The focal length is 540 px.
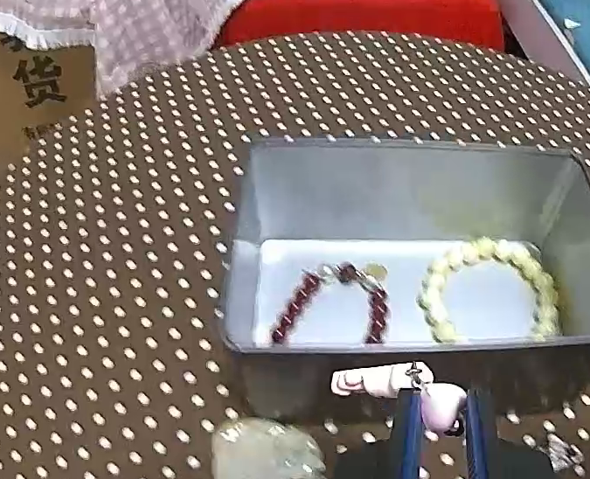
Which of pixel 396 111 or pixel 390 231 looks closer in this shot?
pixel 390 231

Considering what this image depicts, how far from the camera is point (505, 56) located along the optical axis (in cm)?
38.0

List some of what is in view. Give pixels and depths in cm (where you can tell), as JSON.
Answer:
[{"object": "clear crystal-looking bracelet", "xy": [267, 453]}, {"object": "dark red bead bracelet", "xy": [329, 306]}, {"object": "pale yellow-green bead bracelet", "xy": [489, 301]}, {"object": "metal tin", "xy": [428, 190], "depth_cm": 23.8}]

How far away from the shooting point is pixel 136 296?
262 millimetres

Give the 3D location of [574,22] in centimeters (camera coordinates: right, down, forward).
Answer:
(56.6, -48.0, 97.7)

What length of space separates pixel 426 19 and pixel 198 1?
1.818 feet

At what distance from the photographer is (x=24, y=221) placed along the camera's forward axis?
29.9 cm

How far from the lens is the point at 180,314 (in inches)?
10.01

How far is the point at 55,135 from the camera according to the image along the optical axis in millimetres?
345

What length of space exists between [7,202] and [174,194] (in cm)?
11.7

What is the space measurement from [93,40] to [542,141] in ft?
2.263

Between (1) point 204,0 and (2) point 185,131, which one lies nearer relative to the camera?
(2) point 185,131

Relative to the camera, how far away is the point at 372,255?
10.46 inches

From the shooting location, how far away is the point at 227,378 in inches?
9.18

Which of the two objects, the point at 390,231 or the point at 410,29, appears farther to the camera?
the point at 410,29

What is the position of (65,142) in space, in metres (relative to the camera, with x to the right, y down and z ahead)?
(-0.158, -0.065, 0.340)

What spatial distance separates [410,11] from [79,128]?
3.416ft

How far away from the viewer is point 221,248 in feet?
0.914
